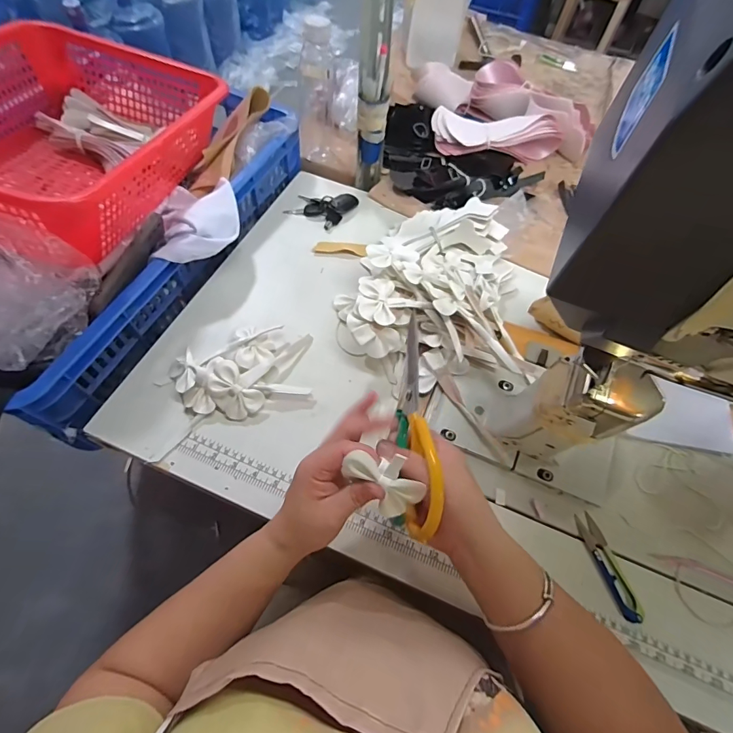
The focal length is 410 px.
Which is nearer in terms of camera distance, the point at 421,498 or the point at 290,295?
the point at 421,498

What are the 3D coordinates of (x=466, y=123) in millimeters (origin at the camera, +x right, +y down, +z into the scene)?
(177, -432, 733)

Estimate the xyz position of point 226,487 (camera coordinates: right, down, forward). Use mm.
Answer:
(-150, 130, 443)

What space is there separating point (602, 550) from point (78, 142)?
871mm

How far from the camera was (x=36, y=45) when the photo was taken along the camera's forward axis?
2.007 ft

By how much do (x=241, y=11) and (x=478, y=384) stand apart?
2494mm

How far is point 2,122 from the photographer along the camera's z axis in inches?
23.78

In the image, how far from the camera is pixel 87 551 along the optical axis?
1061mm

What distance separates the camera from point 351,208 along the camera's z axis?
67.2 centimetres

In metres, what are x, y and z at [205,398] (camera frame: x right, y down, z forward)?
(-0.185, 0.037, 0.476)

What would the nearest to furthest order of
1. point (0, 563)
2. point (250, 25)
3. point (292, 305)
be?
point (292, 305)
point (0, 563)
point (250, 25)

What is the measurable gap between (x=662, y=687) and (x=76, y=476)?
1.272 m

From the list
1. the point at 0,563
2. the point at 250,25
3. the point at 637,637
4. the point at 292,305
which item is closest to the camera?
the point at 637,637

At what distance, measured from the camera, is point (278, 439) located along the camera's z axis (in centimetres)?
47.6

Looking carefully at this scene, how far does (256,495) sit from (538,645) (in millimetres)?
291

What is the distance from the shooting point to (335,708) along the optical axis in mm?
229

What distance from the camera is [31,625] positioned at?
3.194 ft

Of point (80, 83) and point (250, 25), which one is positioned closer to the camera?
point (80, 83)

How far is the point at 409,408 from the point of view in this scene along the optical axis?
371 mm

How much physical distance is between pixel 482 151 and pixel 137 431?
707 millimetres

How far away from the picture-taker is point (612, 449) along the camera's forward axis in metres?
0.468

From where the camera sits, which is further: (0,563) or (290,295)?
(0,563)

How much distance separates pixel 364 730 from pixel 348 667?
1.76 inches
